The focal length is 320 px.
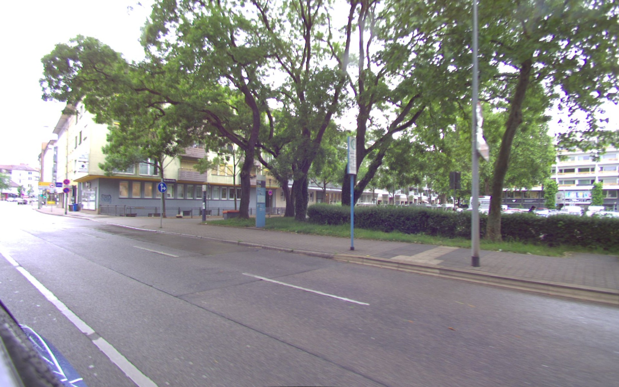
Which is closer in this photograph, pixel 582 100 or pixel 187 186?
pixel 582 100

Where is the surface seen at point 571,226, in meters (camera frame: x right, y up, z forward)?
(8.98, -1.11, 10.82)

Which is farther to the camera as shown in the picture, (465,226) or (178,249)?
(465,226)

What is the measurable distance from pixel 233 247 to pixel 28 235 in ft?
31.7

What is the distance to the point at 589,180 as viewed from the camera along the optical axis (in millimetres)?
79045

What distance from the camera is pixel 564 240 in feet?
35.7

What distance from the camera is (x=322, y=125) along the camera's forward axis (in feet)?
60.8

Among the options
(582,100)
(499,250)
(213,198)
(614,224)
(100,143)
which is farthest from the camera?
(213,198)

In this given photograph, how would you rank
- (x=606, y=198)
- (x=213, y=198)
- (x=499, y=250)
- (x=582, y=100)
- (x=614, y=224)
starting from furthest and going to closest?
(x=606, y=198), (x=213, y=198), (x=582, y=100), (x=614, y=224), (x=499, y=250)

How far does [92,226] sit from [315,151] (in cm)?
1457

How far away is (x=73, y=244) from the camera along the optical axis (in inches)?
436

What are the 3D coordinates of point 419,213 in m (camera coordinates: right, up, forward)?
(5.06, -0.87, 14.16)

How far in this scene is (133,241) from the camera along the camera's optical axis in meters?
12.7

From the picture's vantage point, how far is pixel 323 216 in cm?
1735

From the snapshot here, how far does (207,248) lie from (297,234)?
15.3ft

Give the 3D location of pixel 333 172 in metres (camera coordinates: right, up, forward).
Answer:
(3.09, 2.11, 34.79)

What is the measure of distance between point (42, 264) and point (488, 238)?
45.8ft

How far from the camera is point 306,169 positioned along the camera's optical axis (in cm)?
2009

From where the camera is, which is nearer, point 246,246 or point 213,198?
point 246,246

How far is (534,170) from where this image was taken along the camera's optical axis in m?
50.3

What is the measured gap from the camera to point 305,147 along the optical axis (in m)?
19.2

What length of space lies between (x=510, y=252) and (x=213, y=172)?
123ft

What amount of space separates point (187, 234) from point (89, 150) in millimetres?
22897
